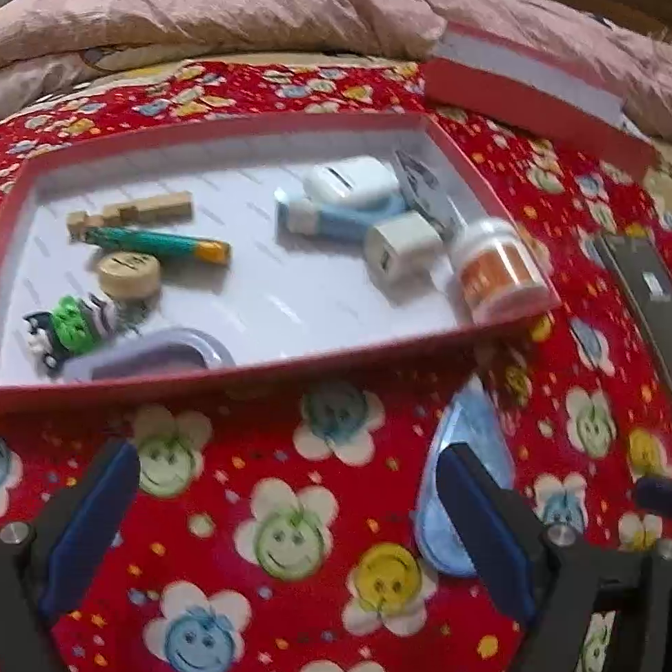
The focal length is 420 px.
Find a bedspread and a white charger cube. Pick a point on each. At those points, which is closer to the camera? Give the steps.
Bedspread: pixel (262, 593), depth ≈ 13.3 cm
White charger cube: pixel (404, 246), depth ≈ 19.5 cm
Depths: 13.3 < 19.5
Answer: bedspread
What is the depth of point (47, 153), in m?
0.23
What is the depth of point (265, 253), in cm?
22.2
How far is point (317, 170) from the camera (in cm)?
23.1
